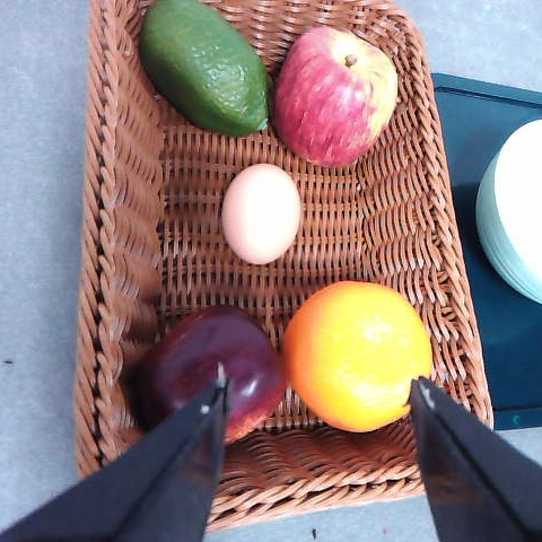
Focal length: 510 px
Prompt: A cursor meant for the red-yellow apple near 335,98 was placed on the green fruit near 200,62 by mistake. Which direction, as seen in this photo, corrects it: left or right?
Response: right

Prompt: If a flashlight at the green fruit near 200,62 were aimed straight at the red-yellow apple near 335,98, which way across the photo would its beam point, left or right?
Response: right

Prompt: If you stood in front of the camera looking at it, would the basket near 377,220 be on your left?
Response: yes

Prompt: Were the basket near 377,220 exchanged with an item placed at the very middle of the picture, in which direction, right or left, would the item be carried?
Response: right

Prompt: If a banner gradually covered the image from the top down, which of the tan oval egg near 262,206 or the green fruit near 200,62 would be hidden first?
Response: the green fruit

